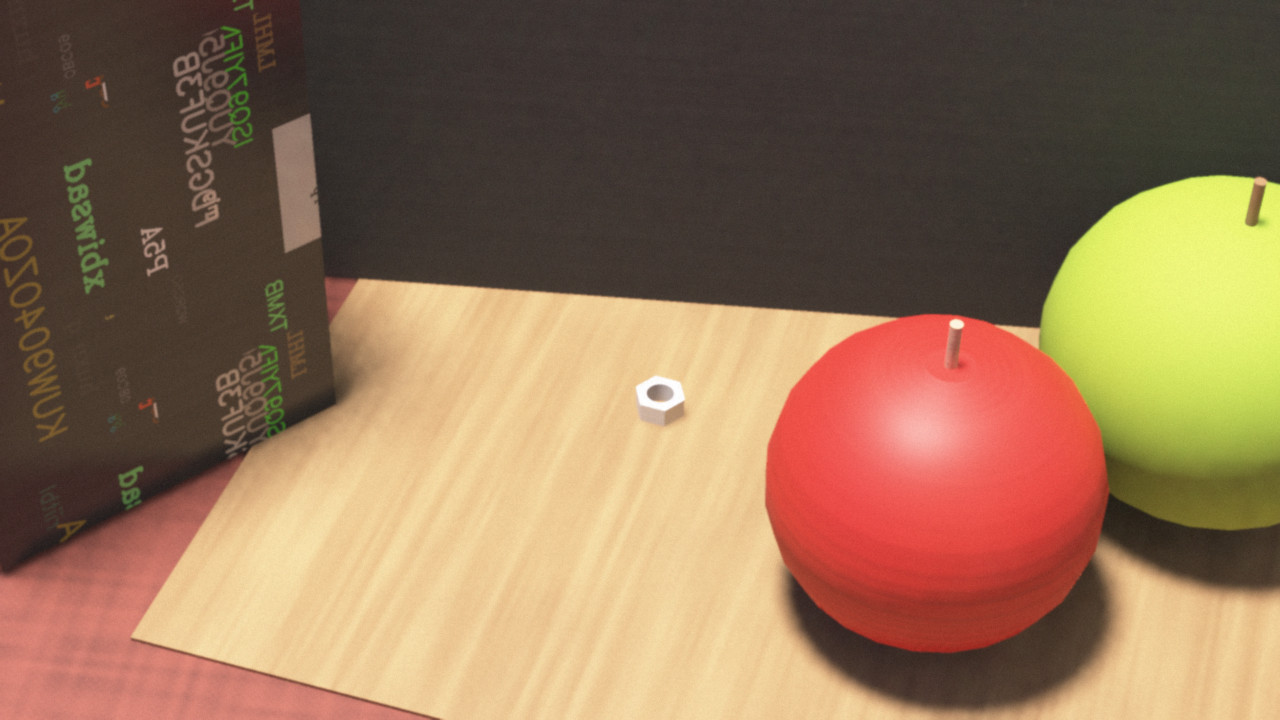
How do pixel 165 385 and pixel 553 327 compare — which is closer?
pixel 165 385

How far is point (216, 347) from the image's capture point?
0.489 m

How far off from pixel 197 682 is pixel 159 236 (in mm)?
87

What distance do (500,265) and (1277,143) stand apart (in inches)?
6.85

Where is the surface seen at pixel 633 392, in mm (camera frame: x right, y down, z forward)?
(-1, 7, 529)

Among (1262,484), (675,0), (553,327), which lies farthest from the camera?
(553,327)

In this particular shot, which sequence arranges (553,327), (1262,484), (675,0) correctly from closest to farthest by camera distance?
(1262,484), (675,0), (553,327)

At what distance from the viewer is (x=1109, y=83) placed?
1.645 feet

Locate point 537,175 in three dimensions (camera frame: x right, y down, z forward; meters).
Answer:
(-0.023, -0.041, 0.531)

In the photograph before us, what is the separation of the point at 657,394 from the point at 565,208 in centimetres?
4.8

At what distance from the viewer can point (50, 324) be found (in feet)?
1.499

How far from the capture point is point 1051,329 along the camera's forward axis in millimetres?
484

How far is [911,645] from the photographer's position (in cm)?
45.4

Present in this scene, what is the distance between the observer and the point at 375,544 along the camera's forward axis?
493mm

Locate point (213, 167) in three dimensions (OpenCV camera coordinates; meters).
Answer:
(-0.082, -0.037, 0.462)

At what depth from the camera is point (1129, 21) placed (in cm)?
49.1

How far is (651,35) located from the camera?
504 mm

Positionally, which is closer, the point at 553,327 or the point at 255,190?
the point at 255,190

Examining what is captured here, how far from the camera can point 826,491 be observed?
442mm

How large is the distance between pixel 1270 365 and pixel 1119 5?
8.4 cm

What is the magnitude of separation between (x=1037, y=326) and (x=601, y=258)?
101 mm

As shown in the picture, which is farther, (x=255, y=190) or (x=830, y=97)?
(x=830, y=97)

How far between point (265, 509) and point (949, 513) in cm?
15.0
